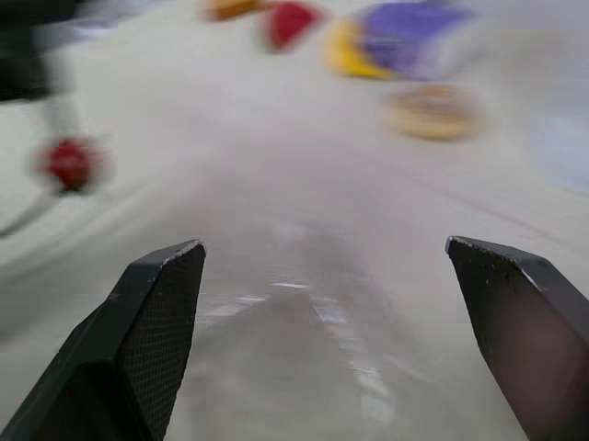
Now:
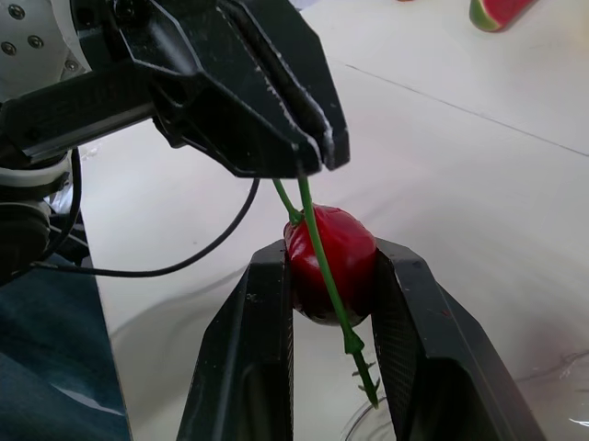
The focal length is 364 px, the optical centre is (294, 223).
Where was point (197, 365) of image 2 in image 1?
on the gripper
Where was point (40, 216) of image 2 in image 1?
out of view
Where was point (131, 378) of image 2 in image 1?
out of view
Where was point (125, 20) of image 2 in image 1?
moved
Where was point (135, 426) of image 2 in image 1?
out of view
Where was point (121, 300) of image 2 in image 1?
out of view
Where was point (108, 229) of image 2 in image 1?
out of view
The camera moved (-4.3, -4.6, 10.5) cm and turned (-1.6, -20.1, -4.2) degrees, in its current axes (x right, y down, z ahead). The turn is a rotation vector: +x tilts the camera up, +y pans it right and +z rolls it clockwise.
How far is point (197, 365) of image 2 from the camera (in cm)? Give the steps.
Same point in image 1: it moves with the camera, so can't triangulate
Depth by eye ~ 6.1 cm
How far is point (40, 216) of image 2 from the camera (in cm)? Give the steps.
Same point in image 1: out of view, so can't triangulate
Depth by eye ~ 24.1 cm
